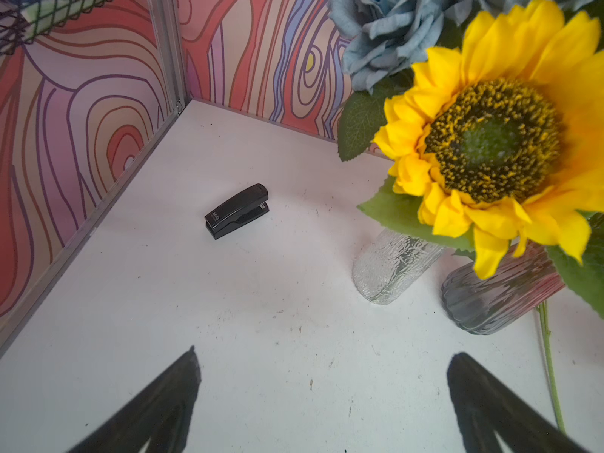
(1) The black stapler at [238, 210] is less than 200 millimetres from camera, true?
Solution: no
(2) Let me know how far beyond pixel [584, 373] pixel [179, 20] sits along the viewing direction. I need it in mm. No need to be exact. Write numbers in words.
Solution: one hundred six millimetres
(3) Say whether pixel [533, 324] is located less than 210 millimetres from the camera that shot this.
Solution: no
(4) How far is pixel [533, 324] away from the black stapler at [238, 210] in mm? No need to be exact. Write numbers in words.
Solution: five hundred forty-seven millimetres
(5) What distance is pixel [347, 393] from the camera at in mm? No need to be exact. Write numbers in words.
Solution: three hundred twenty millimetres
